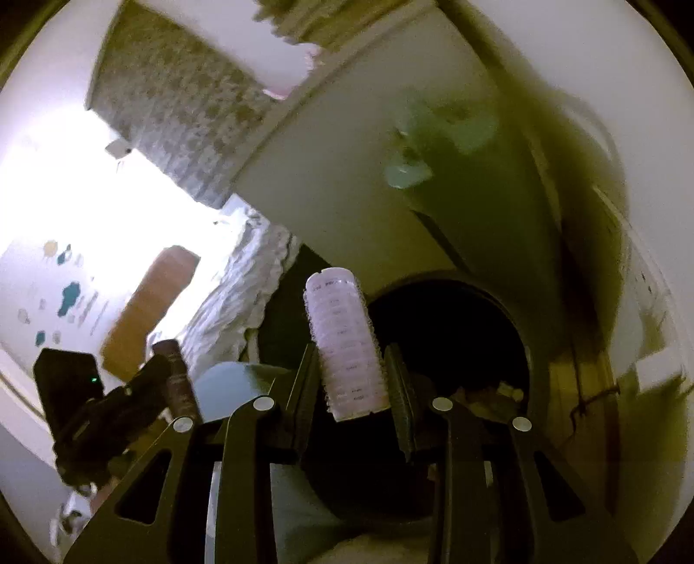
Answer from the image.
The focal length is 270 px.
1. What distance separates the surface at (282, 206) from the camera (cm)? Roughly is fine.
56
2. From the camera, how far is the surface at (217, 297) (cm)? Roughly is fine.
146
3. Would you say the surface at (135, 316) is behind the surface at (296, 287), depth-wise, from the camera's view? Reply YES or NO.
YES
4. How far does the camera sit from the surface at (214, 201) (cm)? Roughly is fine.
206
